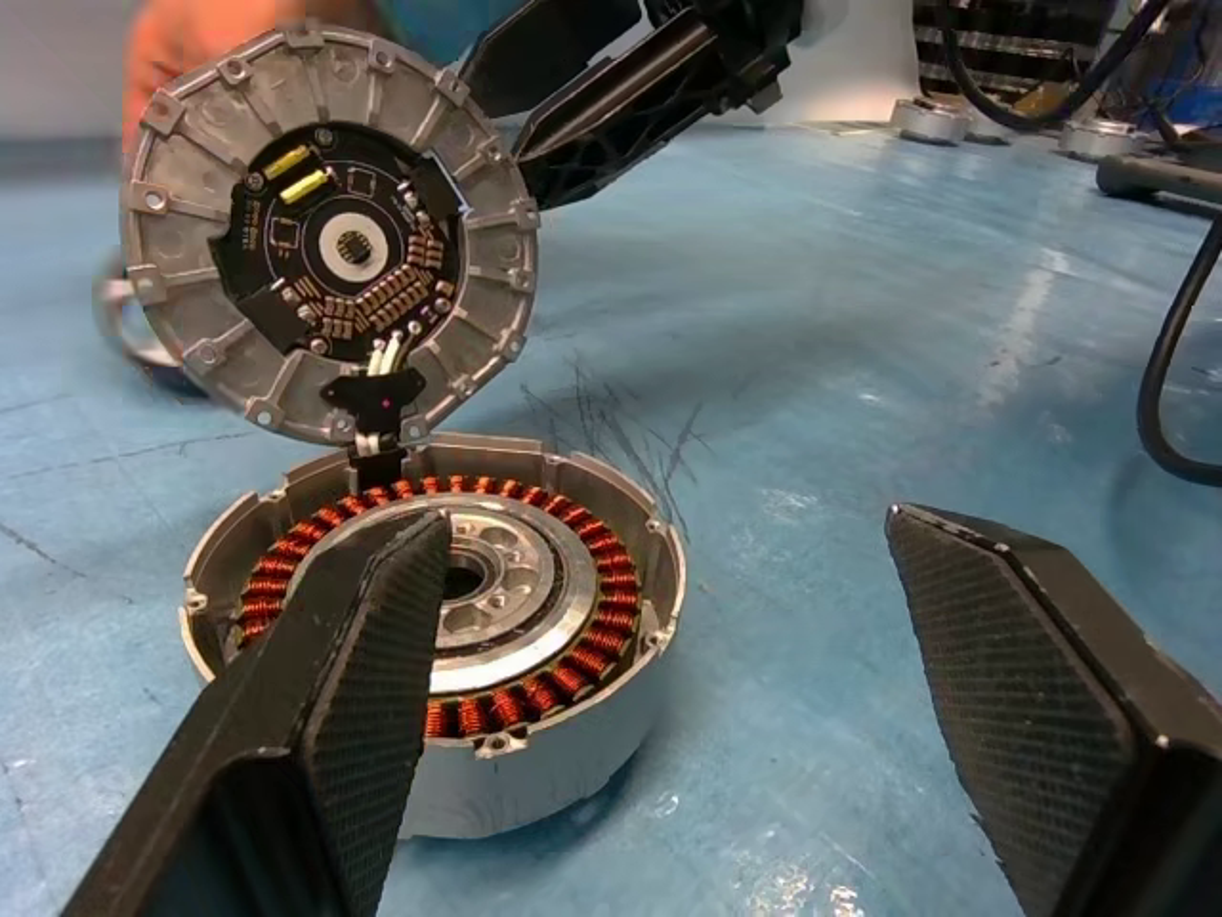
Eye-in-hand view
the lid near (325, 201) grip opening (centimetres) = 9
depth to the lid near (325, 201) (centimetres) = 17
